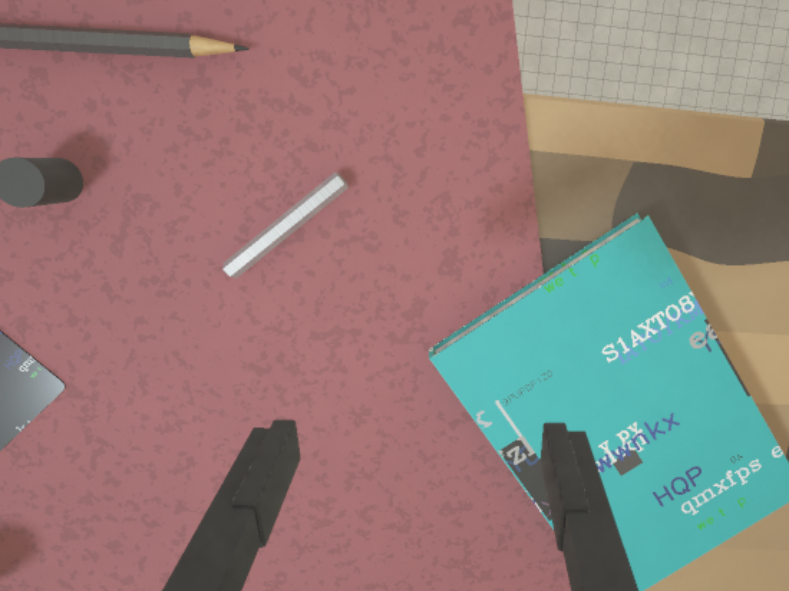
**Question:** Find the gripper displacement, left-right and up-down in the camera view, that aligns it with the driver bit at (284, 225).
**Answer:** Jog 65 mm to the left and 25 mm up.

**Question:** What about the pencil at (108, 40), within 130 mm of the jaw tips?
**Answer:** nope

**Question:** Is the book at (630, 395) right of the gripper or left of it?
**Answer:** I'd say right.

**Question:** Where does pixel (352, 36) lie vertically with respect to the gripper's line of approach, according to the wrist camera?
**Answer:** Approximately 101 mm up.

